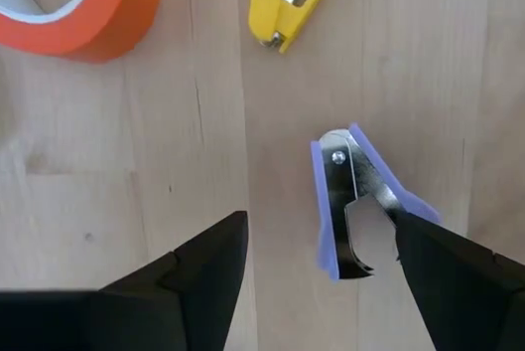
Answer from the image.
Question: To widen the gap between the orange tape roll at (96, 27) and the purple staple remover at (352, 172), which way in the picture should the orange tape roll at (96, 27) be slid, right or left? Return JSON.
Answer: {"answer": "left"}

Question: Which way should the gripper move sideways to bump into the orange tape roll at (96, 27), left or right, from the camera's view? Return JSON.
Answer: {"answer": "left"}

Question: Would someone who claims the purple staple remover at (352, 172) lies left of the image centre be mistaken? Return JSON.
Answer: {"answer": "yes"}

